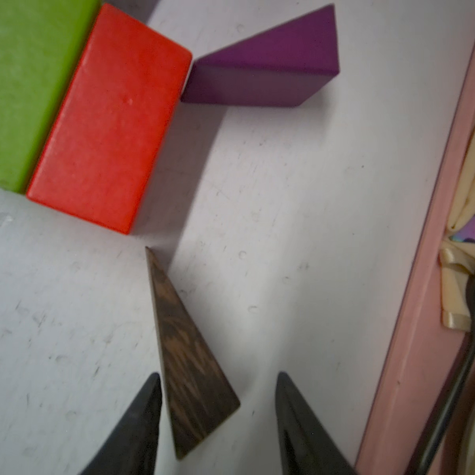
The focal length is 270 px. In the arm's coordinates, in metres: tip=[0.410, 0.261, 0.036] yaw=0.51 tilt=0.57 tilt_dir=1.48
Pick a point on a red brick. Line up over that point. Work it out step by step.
Red brick: at (109, 119)
Where the gripper would land: (221, 386)
Error right in the picture ≈ -0.037 m
Error up in the picture ≈ 0.083 m
Picture right, in the arm's axes = (cos(yaw), sin(yaw)) = (cos(0.51), sin(0.51)) = (0.873, 0.488)
Picture up, in the arm's axes = (-sin(yaw), cos(yaw)) = (-0.488, 0.873)
Move = error right × picture right + error up × picture up = -0.037 × (0.873, 0.488) + 0.083 × (-0.488, 0.873) = (-0.073, 0.054) m
Goal = tip + move = (0.410, 0.261) + (-0.073, 0.054) = (0.337, 0.315) m
Distance to move = √((-0.073)² + 0.054²) = 0.091 m
Lined up to begin with (within 0.02 m)? 0.091 ≥ 0.02, so no
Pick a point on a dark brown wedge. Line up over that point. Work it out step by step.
Dark brown wedge: at (186, 361)
Where the gripper would land: (221, 386)
Error right in the picture ≈ -0.013 m
Error up in the picture ≈ 0.013 m
Picture right, in the arm's axes = (cos(yaw), sin(yaw)) = (cos(0.51), sin(0.51)) = (0.873, 0.488)
Picture up, in the arm's axes = (-sin(yaw), cos(yaw)) = (-0.488, 0.873)
Move = error right × picture right + error up × picture up = -0.013 × (0.873, 0.488) + 0.013 × (-0.488, 0.873) = (-0.018, 0.005) m
Goal = tip + move = (0.410, 0.261) + (-0.018, 0.005) = (0.392, 0.266) m
Distance to move = √((-0.018)² + 0.005²) = 0.019 m
Lined up to begin with (within 0.02 m)? 0.019 < 0.02, so yes
